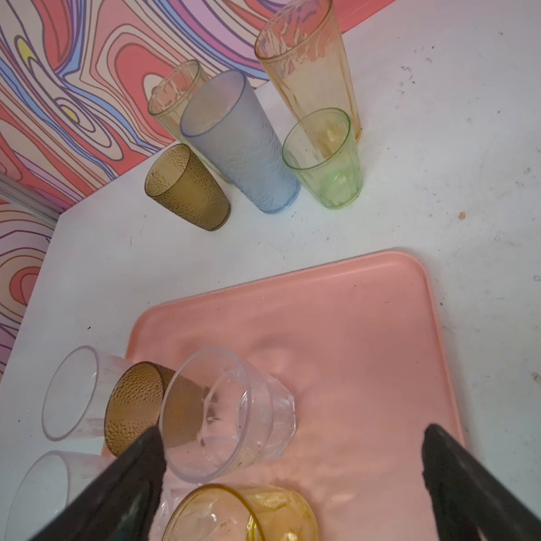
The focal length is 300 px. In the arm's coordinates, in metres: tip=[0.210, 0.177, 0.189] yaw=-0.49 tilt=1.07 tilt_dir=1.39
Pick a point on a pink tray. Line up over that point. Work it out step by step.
Pink tray: pixel (339, 325)
Going straight down, the gripper lands at: (397, 448)
Offset right in the picture ~ -0.036 m
Offset up in the picture ~ 0.097 m
Picture right, in the arm's axes = (cos(yaw), sin(yaw)) = (cos(-0.49), sin(-0.49)) = (0.882, -0.471)
Picture up, in the arm's axes = (-sin(yaw), cos(yaw)) = (0.471, 0.882)
Move = offset right * picture right + offset up * picture up = -0.036 * (0.882, -0.471) + 0.097 * (0.471, 0.882) = (0.014, 0.103) m
Target = tip + move = (0.210, 0.177) + (0.014, 0.103) = (0.224, 0.280) m
Distance to move = sqrt(0.014**2 + 0.103**2) = 0.104 m
Lined up before the move (within 0.02 m)? 0.104 >= 0.02, so no
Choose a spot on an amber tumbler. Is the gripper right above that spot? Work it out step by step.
Amber tumbler: pixel (183, 186)
Going straight down, the gripper lands at: (397, 448)
Offset right in the picture ~ -0.183 m
Offset up in the picture ~ 0.258 m
Picture right, in the arm's axes = (cos(yaw), sin(yaw)) = (cos(-0.49), sin(-0.49)) = (0.882, -0.471)
Picture up, in the arm's axes = (-sin(yaw), cos(yaw)) = (0.471, 0.882)
Move = offset right * picture right + offset up * picture up = -0.183 * (0.882, -0.471) + 0.258 * (0.471, 0.882) = (-0.040, 0.314) m
Target = tip + move = (0.210, 0.177) + (-0.040, 0.314) = (0.170, 0.491) m
Distance to move = sqrt((-0.040)**2 + 0.314**2) = 0.317 m
Lined up (within 0.02 m)? 0.317 >= 0.02, so no
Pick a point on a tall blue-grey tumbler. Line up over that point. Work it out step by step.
Tall blue-grey tumbler: pixel (225, 125)
Going straight down, the gripper lands at: (397, 448)
Offset right in the picture ~ -0.082 m
Offset up in the picture ~ 0.243 m
Picture right, in the arm's axes = (cos(yaw), sin(yaw)) = (cos(-0.49), sin(-0.49)) = (0.882, -0.471)
Picture up, in the arm's axes = (-sin(yaw), cos(yaw)) = (0.471, 0.882)
Move = offset right * picture right + offset up * picture up = -0.082 * (0.882, -0.471) + 0.243 * (0.471, 0.882) = (0.042, 0.253) m
Target = tip + move = (0.210, 0.177) + (0.042, 0.253) = (0.252, 0.430) m
Distance to move = sqrt(0.042**2 + 0.253**2) = 0.256 m
Lined up before the move (within 0.02 m)? 0.256 >= 0.02, so no
